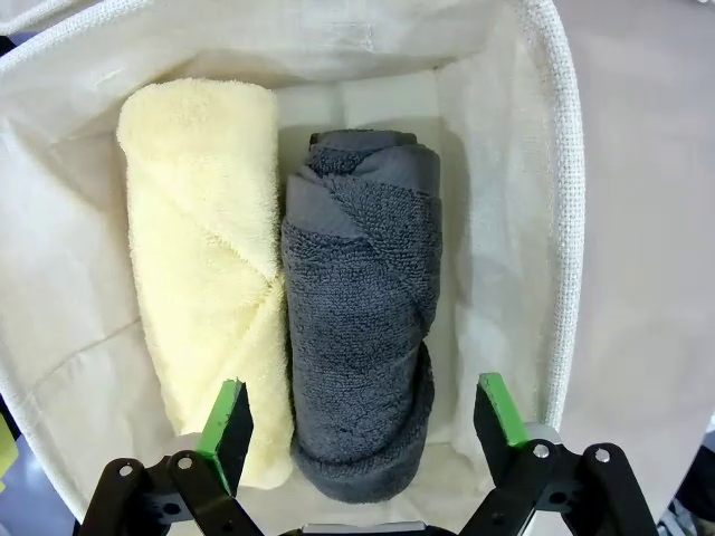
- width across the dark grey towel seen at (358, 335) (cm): 6.6
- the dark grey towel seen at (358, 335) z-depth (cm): 17.1
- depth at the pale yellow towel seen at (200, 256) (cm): 16.9
